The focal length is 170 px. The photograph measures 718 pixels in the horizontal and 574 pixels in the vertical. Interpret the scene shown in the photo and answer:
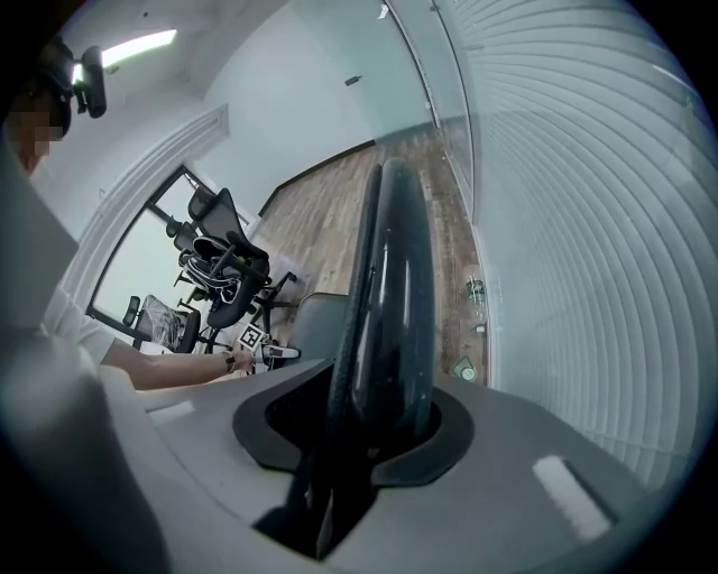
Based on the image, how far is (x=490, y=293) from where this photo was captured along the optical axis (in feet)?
2.278

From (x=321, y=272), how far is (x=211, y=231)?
869mm

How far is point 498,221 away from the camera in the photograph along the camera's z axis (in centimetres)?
52.3

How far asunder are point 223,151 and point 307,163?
1.455m

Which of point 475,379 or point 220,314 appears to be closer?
point 475,379

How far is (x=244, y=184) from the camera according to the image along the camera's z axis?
2337 millimetres

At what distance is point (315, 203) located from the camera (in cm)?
193.0

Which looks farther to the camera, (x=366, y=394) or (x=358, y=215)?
(x=358, y=215)

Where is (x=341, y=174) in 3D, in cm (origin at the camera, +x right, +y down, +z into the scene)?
(-26.6, -137.9, 203.2)

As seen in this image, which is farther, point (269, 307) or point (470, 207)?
point (269, 307)

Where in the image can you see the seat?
[319, 318]

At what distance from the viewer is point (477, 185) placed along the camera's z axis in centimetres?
66.5

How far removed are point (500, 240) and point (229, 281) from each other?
4.279 ft

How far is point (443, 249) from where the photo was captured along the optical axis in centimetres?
95.7

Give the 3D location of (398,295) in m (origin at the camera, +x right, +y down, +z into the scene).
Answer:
(0.014, 0.006, 0.062)

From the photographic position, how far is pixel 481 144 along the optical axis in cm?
45.5

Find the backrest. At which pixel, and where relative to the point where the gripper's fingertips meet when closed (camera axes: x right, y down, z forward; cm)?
(393, 302), offset (1.9, -4.4, -4.5)

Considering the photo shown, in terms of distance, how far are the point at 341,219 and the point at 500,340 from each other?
1475 mm

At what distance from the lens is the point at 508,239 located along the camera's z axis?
0.463 metres
